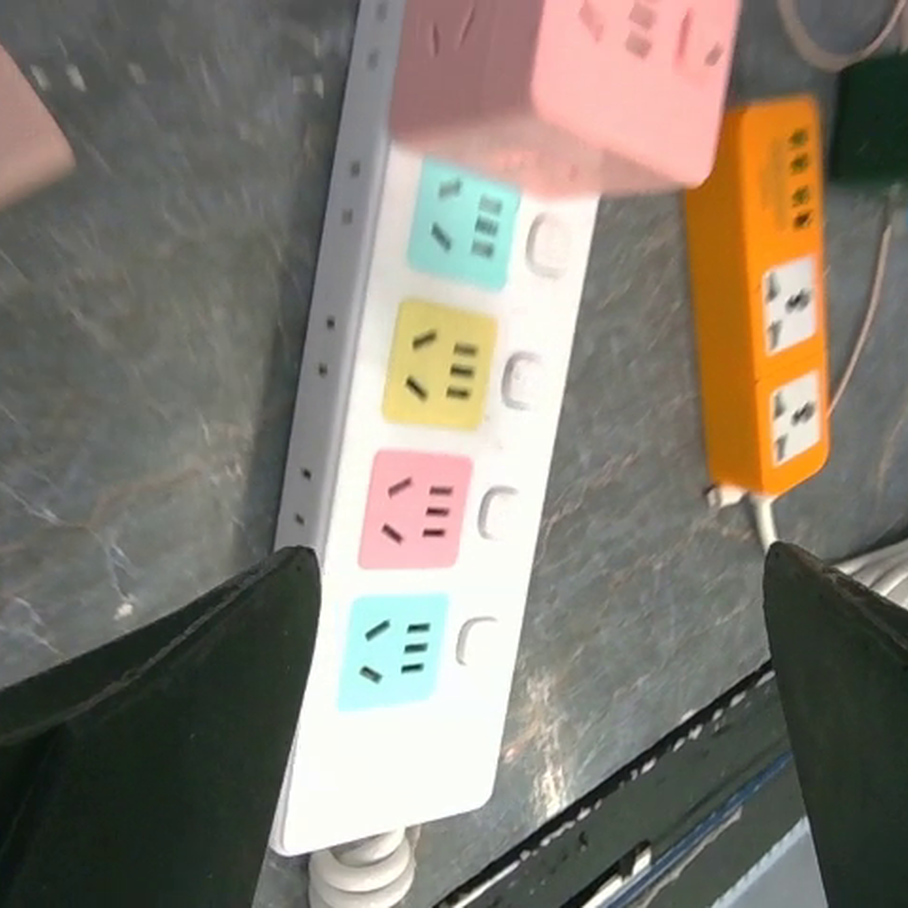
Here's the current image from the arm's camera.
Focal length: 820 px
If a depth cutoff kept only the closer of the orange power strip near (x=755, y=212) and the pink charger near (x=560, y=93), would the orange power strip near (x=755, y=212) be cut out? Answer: yes
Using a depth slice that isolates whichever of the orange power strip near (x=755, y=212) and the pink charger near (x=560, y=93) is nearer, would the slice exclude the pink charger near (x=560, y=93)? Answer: no
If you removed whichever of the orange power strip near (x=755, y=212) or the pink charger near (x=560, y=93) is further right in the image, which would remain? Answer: the pink charger
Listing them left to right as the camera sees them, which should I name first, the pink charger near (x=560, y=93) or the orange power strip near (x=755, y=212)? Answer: the pink charger
